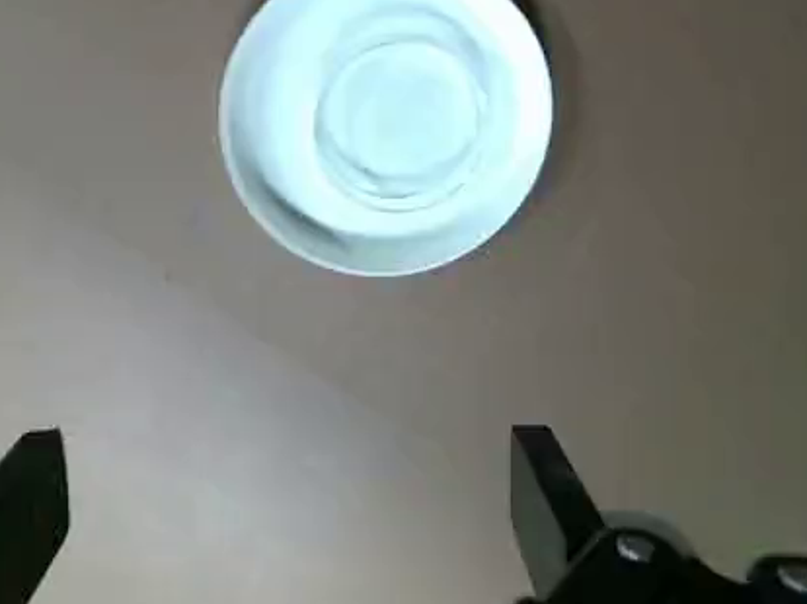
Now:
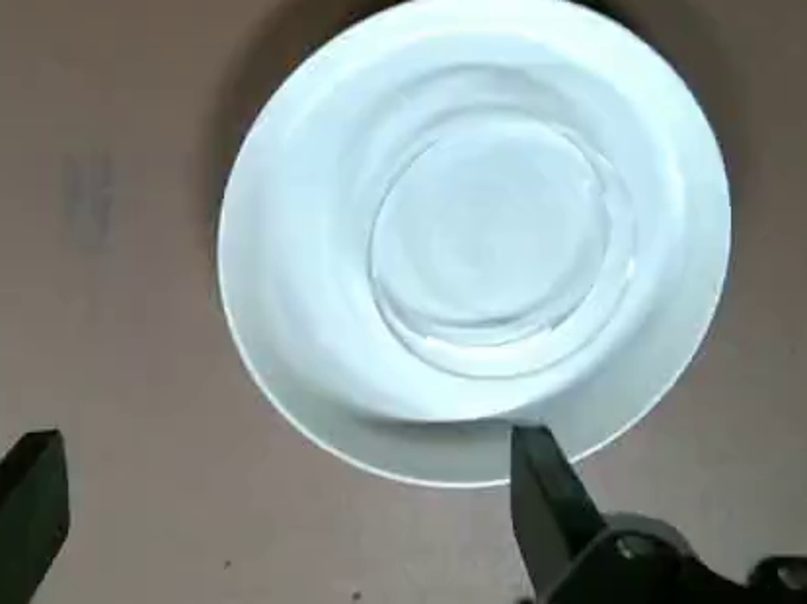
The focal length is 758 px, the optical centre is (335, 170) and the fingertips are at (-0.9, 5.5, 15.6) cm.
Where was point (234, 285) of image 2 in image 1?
[232, 77]
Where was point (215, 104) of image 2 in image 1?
out of view
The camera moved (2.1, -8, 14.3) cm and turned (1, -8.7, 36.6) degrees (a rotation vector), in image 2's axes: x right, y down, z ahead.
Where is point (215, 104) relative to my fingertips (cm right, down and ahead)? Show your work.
In image 1: out of view, so can't triangulate
Estimated depth ≈ 26.9 cm
Right of the camera = (x - centre x) * depth / focal length = (215 - 335) * 26.9 / 758 = -4.3 cm
Down from the camera = (y - centre y) * depth / focal length = (104 - 170) * 26.9 / 758 = -2.3 cm
From the fingertips = (right, down, depth) - fingertips = (-4.3, -2.3, 26.9) - (-0.9, 5.5, 15.6) = (-3.4, -7.8, 11.3) cm
Would closing now pinch that exact spot? no
